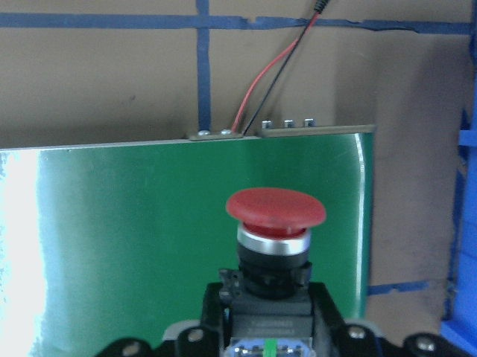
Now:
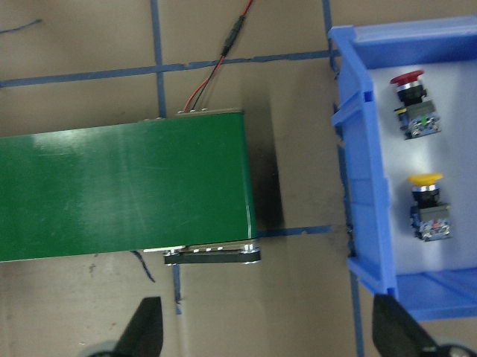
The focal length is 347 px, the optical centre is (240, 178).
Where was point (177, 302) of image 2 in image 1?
out of view
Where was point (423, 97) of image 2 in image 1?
out of view
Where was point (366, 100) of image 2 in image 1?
out of view
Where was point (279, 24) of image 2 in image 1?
out of view
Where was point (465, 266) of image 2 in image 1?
out of view
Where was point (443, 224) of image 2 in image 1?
out of view
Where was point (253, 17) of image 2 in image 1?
out of view
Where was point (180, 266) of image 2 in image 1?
hidden
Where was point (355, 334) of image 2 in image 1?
out of view
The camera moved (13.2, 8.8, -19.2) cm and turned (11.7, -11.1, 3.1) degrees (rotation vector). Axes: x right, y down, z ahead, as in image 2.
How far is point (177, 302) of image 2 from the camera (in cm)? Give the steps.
Same point in image 1: out of view, so can't triangulate
Depth ≈ 47.5 cm
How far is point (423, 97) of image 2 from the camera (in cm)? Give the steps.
Same point in image 1: out of view, so can't triangulate
Depth ≈ 42.7 cm
